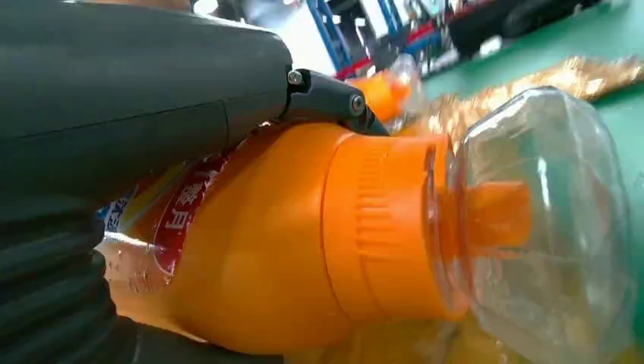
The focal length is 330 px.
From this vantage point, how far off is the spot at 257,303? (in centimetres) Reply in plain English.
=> The range from the camera to the spot at 257,303 is 9.7 centimetres.
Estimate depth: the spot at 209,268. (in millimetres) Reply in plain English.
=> The depth of the spot at 209,268 is 101 millimetres.
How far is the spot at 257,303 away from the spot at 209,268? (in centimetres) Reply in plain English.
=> The real-world distance between the spot at 257,303 and the spot at 209,268 is approximately 1.9 centimetres.
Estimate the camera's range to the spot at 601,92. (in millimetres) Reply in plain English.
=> In this image, the depth of the spot at 601,92 is roughly 220 millimetres.
